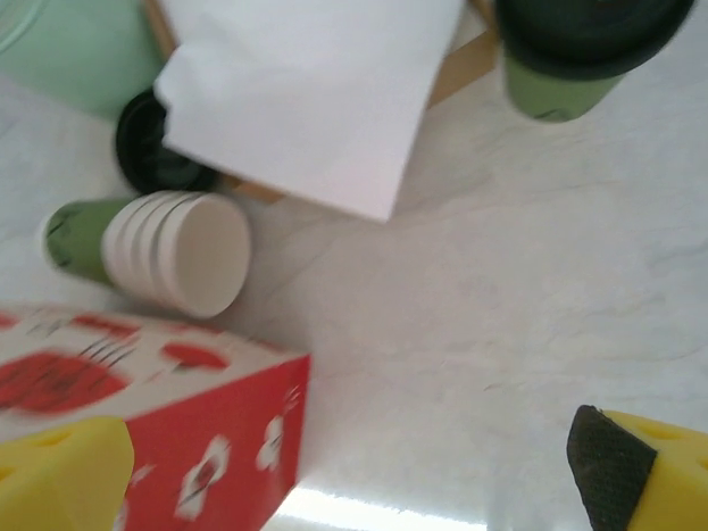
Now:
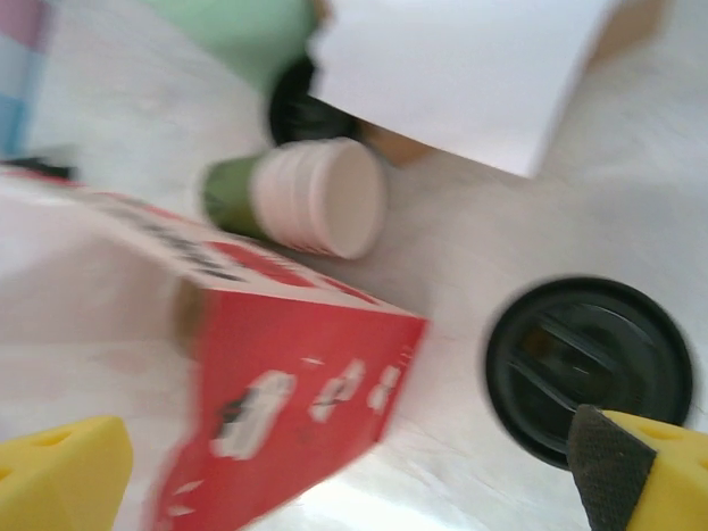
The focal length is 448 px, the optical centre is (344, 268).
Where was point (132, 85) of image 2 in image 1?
out of view
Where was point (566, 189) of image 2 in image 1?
[427, 219]
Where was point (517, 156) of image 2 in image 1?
[377, 202]
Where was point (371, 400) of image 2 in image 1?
[260, 462]
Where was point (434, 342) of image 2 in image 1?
[322, 379]
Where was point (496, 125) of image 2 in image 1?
[352, 170]
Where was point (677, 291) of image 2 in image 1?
[529, 310]
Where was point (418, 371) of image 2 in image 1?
[310, 409]
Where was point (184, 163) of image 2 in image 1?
[28, 204]
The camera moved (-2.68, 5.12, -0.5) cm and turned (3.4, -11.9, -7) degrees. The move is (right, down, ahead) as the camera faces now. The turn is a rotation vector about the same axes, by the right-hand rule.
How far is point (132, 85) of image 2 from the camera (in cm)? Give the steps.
Same point in image 1: out of view, so can't triangulate
Depth by eye ≈ 56.6 cm
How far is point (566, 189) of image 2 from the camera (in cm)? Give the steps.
Same point in image 1: (427, 219)
Lens distortion: small
Without the rotation = (427, 219) rotated by (-3.4, 11.9, 7) degrees = (532, 261)
Shift in y = 261 - 189 = 72 px
Pixels from centre = 261 - 268 = -7 px
Depth = (focal length · move down - pixels from centre · move ahead) / shift = (448 · 5.12 - (-7) · (-0.5)) / 72 = (2293.76 - 3.5) / 72 = 2290.26 / 72 = 31.8 cm
